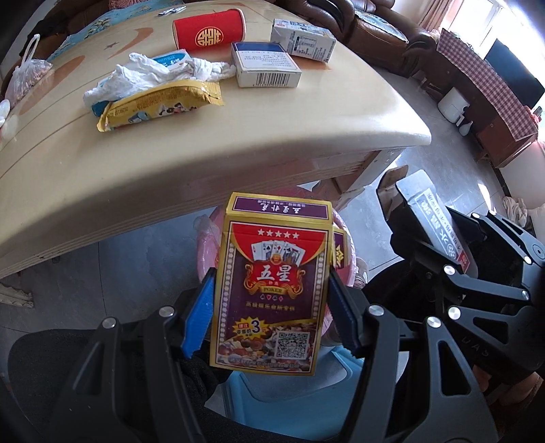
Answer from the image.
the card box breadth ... 6 centimetres
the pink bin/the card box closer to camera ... The card box
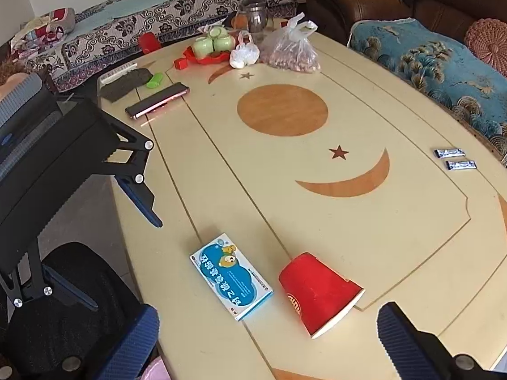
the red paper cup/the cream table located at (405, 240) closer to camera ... The red paper cup
